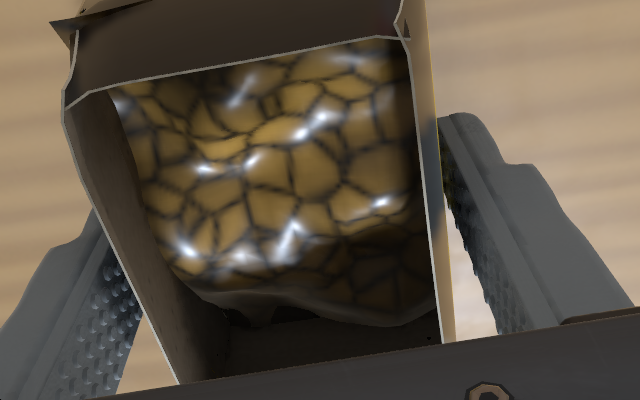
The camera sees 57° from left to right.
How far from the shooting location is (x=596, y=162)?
0.20 metres

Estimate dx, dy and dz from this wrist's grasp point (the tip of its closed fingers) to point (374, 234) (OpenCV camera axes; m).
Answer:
(0.021, 0.015, 0.005)

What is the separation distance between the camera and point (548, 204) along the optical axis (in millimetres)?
105

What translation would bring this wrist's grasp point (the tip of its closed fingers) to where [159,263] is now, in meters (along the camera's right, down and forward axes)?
(-0.031, 0.020, -0.014)

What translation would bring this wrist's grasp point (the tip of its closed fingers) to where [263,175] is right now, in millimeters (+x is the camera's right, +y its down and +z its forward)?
(-8, 0, -7)

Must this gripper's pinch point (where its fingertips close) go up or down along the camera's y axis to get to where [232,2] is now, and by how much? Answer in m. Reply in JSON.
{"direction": "up", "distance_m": 0.029}

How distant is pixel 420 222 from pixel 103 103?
0.08 meters

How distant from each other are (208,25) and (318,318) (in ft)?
0.37

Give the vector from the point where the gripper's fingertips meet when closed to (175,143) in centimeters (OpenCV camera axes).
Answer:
(-2.7, -0.7, -1.7)

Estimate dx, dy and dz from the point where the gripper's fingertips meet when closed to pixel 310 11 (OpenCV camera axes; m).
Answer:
(0.005, -0.025, -0.056)

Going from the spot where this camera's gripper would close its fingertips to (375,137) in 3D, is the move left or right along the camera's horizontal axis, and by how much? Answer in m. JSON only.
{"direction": "right", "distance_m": 0.019}

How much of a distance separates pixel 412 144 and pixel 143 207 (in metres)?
0.06

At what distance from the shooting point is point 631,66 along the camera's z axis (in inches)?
7.36

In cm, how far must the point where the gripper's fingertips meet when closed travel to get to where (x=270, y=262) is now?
2.3

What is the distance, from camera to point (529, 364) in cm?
6.1

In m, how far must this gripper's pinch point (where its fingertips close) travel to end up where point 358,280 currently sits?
0.04

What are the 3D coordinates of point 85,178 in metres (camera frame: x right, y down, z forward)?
(-0.040, -0.004, 0.101)

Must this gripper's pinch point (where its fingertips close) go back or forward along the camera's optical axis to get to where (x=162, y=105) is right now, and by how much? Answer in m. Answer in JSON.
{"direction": "back", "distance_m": 0.023}

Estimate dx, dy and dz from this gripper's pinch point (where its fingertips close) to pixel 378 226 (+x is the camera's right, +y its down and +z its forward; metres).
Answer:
(0.021, 0.012, 0.000)

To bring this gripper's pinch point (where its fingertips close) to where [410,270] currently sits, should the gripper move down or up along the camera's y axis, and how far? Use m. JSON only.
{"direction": "down", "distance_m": 0.025}
